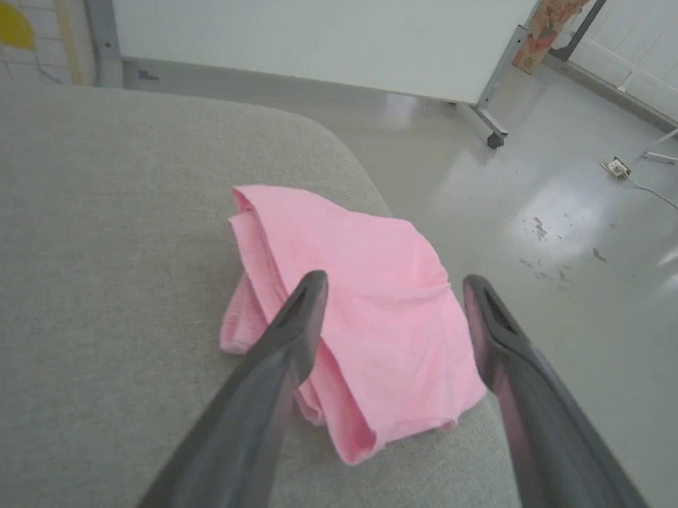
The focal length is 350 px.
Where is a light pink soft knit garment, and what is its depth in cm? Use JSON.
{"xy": [368, 399], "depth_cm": 15.6}
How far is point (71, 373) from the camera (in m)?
0.155
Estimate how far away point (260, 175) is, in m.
0.295
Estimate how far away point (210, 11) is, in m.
0.807
